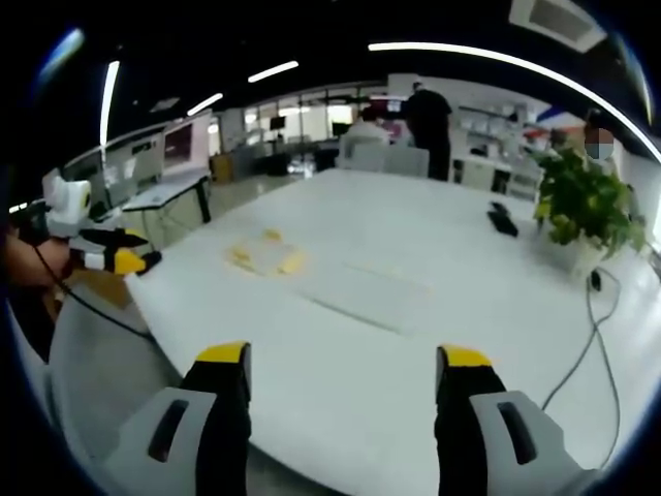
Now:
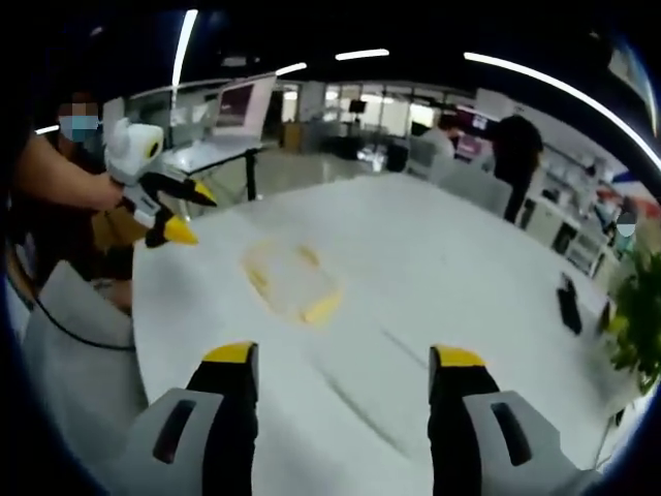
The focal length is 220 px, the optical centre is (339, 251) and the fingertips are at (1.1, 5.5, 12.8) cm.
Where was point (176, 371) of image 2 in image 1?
[196, 343]
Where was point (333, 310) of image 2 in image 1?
[302, 262]
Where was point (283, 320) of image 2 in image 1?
[266, 277]
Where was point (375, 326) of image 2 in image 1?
[339, 263]
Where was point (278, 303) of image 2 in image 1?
[260, 269]
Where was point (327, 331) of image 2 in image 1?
[303, 273]
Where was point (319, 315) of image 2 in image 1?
[294, 267]
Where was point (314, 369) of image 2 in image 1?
[300, 297]
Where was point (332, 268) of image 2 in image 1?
[294, 240]
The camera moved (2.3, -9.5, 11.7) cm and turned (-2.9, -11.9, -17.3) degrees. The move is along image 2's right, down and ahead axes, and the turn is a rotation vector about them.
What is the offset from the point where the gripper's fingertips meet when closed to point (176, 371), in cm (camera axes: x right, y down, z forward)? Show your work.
In image 1: (196, 343)
Lens distortion: too large to triangulate
Depth by eye ≈ 18.8 cm
Right of the camera ≈ -20.6 cm
Down from the camera ≈ 15.1 cm
Offset = (right, down, depth) - fingertips = (-20.6, 15.1, 18.8) - (1.1, 5.5, 12.8) = (-21.7, 9.6, 6.0) cm
Between the fingers? no
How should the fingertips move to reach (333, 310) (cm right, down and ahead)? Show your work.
In image 1: (302, 262)
Lens distortion: small
With the camera's turn undone = (302, 262) rotated by (2.9, 11.9, 17.3) degrees = (347, 246)
Disparity in y = 246 - 310 = -64 px
Pixels from centre = 246 - 251 = -5 px
Depth = (focal length · move down - pixels from centre · move ahead) / disparity = (220 · (-9.5) - (-5) · 11.7) / (-64) = (-2090 - (-58.5)) / (-64) = -2031.5 / (-64) = 31.7 cm
Right of the camera ≈ -0.9 cm
Down from the camera ≈ 8.7 cm
Offset = (right, down, depth) - fingertips = (-0.9, 8.7, 31.7) - (1.1, 5.5, 12.8) = (-2.0, 3.2, 18.9) cm
Between the fingers? no
